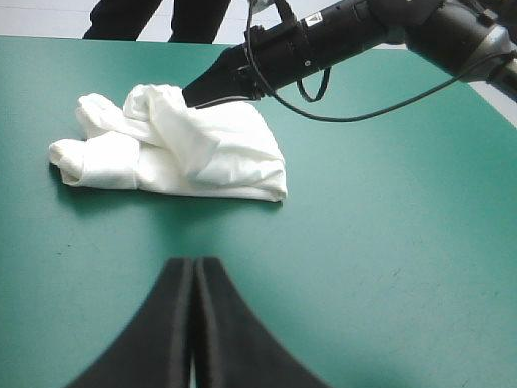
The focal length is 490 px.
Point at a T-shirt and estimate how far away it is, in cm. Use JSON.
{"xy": [206, 152], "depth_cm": 57.4}
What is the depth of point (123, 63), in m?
0.799
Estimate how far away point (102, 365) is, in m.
0.073
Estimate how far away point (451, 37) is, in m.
0.442
